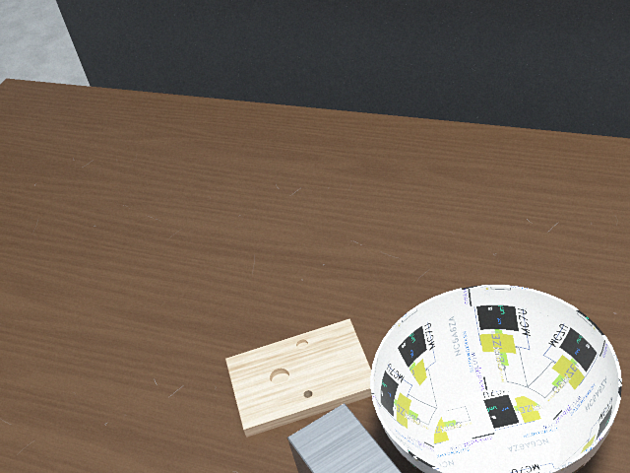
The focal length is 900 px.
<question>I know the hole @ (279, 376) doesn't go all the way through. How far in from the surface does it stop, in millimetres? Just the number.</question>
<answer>7</answer>
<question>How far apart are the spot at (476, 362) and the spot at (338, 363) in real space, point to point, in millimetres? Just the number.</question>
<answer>113</answer>
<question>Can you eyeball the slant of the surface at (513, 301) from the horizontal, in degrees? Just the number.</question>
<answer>78</answer>
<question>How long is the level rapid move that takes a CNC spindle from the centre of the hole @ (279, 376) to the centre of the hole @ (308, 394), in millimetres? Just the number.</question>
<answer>31</answer>
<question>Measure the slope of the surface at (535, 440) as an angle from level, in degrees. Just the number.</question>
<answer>0</answer>
